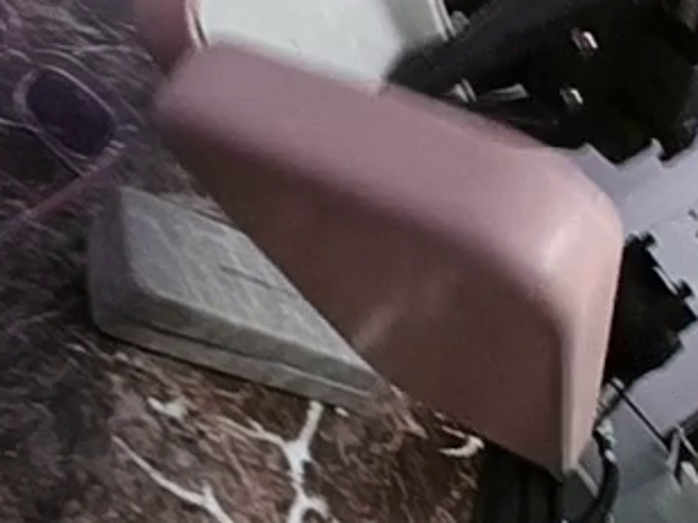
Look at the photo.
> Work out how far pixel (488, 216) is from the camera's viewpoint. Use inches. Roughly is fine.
Roughly 3 inches.
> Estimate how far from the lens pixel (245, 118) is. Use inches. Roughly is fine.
Roughly 4 inches from the viewpoint.
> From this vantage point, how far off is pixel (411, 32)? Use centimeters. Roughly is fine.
Approximately 20 centimeters.
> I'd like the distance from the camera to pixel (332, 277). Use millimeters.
I'd say 115 millimeters.
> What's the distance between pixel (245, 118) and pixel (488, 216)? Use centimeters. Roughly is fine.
About 3 centimeters.
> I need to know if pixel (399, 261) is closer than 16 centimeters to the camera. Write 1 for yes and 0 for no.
1
